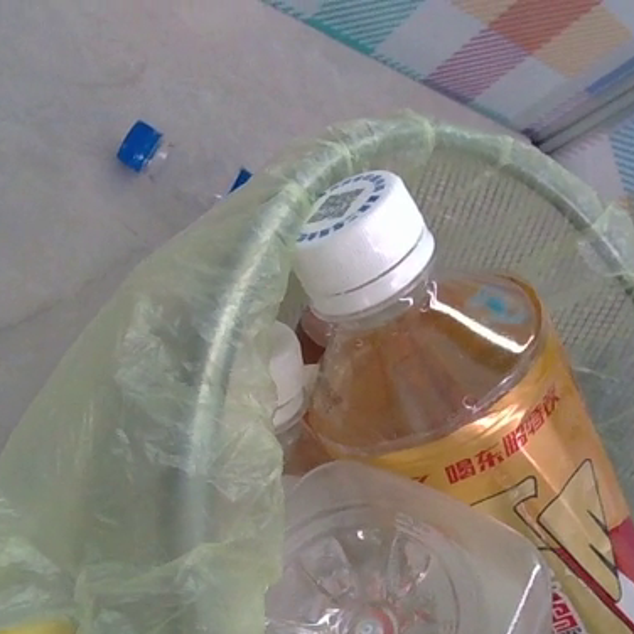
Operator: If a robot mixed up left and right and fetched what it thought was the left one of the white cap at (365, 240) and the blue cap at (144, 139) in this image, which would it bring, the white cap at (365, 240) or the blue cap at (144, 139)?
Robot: the white cap
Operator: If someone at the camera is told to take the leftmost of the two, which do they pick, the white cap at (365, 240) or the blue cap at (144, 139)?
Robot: the blue cap
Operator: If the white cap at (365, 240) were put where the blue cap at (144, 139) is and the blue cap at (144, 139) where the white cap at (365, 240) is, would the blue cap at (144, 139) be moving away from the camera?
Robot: no
